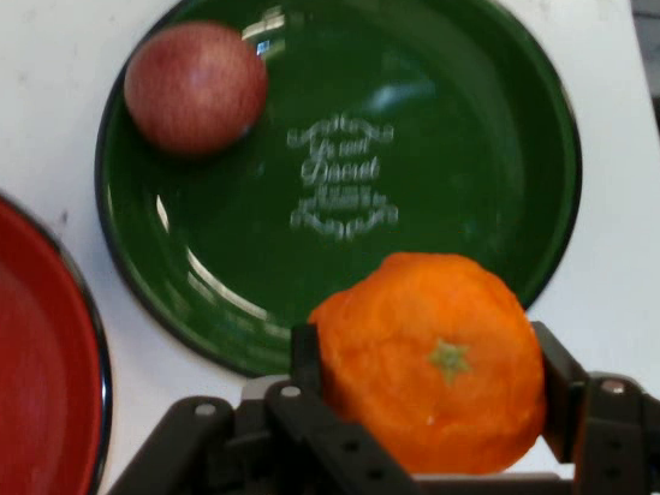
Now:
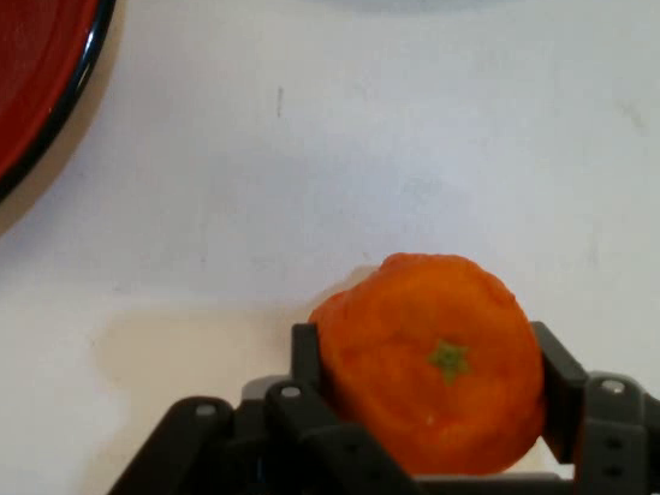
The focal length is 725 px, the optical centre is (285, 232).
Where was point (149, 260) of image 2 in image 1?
out of view
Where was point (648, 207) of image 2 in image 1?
out of view
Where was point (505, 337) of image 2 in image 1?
moved
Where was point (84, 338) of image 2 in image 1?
out of view
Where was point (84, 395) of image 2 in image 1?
out of view
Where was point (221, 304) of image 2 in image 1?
out of view
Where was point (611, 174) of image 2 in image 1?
out of view
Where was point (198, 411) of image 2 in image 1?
on the gripper
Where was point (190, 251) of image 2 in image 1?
out of view
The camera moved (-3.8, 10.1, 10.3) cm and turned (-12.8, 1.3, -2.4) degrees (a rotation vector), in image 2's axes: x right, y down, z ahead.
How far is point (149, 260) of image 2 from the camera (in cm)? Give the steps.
In image 1: out of view, so can't triangulate
Estimated depth ≈ 25.0 cm
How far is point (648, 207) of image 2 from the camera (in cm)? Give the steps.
In image 1: out of view, so can't triangulate
Estimated depth ≈ 24.6 cm
